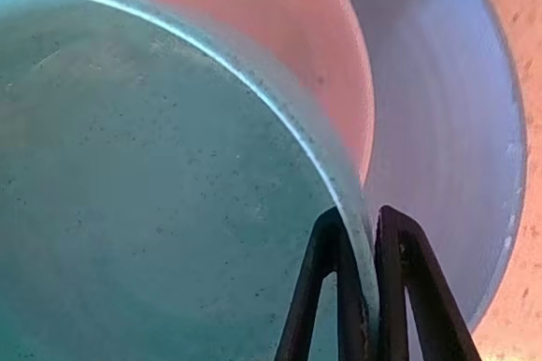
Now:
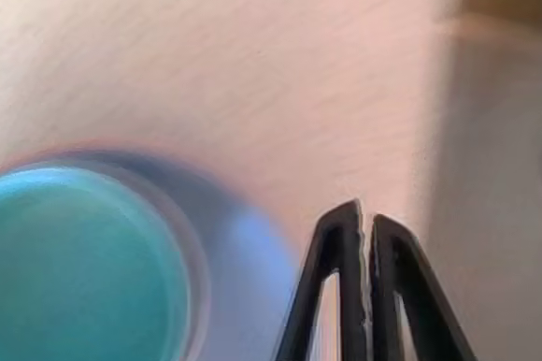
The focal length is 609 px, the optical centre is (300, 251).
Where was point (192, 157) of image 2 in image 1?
out of view
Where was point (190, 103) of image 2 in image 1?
out of view
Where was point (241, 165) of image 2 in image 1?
out of view
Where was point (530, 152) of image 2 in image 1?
out of view
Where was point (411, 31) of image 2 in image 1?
out of view
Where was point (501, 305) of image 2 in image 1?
out of view
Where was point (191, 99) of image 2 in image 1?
out of view
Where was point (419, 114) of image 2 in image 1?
out of view
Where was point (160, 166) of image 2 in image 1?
out of view
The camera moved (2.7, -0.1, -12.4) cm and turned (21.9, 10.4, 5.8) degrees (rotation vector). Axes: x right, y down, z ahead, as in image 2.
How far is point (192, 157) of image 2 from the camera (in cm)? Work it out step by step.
Same point in image 1: out of view, so can't triangulate
Depth ≈ 33.8 cm
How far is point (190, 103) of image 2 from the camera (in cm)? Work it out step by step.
Same point in image 1: out of view, so can't triangulate
Depth ≈ 33.8 cm
